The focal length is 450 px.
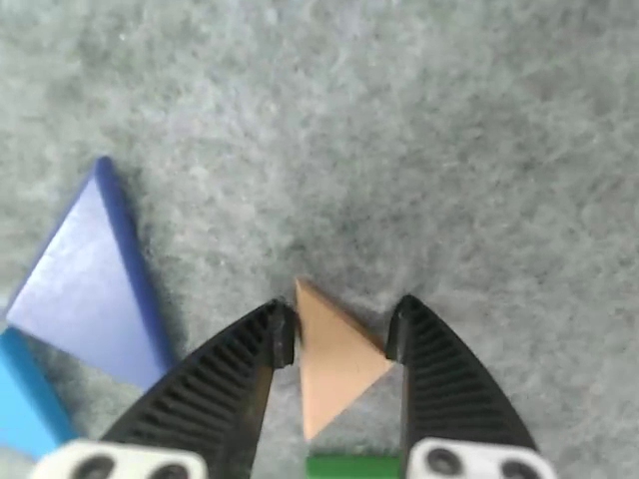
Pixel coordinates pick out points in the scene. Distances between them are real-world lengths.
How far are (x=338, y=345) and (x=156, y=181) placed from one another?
60mm

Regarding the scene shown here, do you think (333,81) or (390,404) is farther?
(390,404)

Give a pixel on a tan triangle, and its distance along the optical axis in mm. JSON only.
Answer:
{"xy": [334, 364], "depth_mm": 118}

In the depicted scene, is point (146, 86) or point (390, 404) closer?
point (146, 86)

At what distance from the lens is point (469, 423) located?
8.2 centimetres

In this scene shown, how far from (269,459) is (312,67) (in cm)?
11.1

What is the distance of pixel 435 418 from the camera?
0.274 feet

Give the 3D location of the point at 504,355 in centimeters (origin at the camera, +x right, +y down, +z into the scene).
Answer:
(5.0, 3.2, 12.1)

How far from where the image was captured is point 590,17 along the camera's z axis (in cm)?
9.2

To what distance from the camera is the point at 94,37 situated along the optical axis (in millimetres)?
94

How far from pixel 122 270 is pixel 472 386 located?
81mm

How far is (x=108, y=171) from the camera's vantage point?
10.2 cm

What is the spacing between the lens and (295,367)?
12.5cm

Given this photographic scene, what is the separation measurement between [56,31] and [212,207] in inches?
1.88

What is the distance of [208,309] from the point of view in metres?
0.118

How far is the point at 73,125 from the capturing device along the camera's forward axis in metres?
0.101

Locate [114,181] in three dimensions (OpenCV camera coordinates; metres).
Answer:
(-0.045, -0.012, 0.103)
